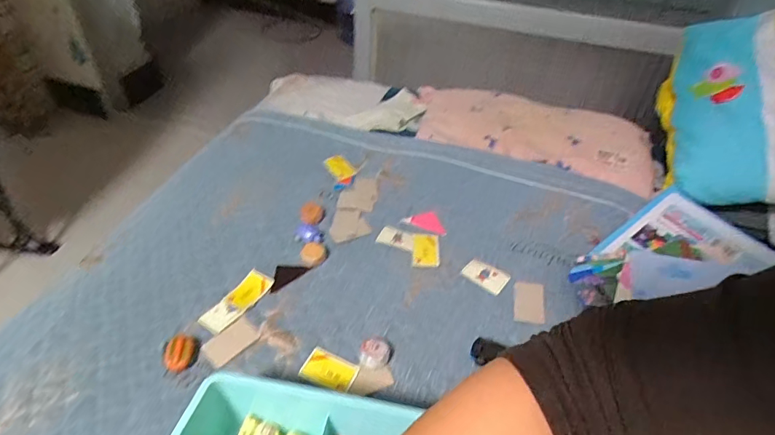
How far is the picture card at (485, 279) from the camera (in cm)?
61.4
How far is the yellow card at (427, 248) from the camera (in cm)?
64.9
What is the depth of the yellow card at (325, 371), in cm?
50.4
